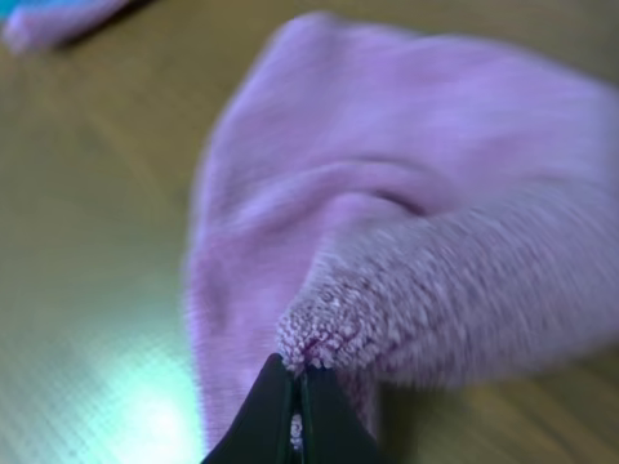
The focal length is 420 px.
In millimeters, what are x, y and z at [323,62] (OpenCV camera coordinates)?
(8, -98, 241)

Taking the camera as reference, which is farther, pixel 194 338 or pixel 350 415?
pixel 194 338

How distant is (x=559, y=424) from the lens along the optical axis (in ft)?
0.67

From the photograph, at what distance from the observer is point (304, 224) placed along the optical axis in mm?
224

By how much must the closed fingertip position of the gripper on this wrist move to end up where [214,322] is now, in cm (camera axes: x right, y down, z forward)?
(-4.6, 1.4, 12.8)

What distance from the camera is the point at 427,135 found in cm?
22.4

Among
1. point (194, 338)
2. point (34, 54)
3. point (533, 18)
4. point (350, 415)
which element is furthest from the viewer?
point (34, 54)

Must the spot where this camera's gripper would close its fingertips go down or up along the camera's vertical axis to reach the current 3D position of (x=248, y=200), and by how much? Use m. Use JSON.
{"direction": "up", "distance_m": 0.052}

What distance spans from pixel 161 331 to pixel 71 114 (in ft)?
0.54

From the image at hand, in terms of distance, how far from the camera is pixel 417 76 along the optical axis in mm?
232

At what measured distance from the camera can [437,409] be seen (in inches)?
8.33

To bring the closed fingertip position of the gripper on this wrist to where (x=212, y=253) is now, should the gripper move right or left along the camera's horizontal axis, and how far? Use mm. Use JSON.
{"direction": "left", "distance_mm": 49}

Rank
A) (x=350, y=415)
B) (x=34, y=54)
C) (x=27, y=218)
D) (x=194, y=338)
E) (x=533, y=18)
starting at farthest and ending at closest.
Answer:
(x=34, y=54), (x=27, y=218), (x=533, y=18), (x=194, y=338), (x=350, y=415)

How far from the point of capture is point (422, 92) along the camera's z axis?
0.23 m

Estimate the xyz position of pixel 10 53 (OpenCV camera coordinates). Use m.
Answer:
(-0.222, -0.133, 0.298)

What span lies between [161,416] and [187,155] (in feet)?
0.51

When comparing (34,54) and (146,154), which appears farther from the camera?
(34,54)

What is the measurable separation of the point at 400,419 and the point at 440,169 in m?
0.13

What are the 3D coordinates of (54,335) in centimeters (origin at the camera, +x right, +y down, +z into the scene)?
(-15.6, 6.4, 24.8)

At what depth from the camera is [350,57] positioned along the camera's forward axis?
24.1cm

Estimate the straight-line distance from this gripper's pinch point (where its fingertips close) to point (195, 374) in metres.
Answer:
0.15

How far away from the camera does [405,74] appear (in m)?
0.23

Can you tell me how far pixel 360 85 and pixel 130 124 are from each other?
15.1 cm

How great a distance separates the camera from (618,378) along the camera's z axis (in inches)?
8.02

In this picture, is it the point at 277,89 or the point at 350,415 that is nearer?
the point at 350,415

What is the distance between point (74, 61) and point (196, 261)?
0.600 ft

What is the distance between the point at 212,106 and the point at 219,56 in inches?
1.43
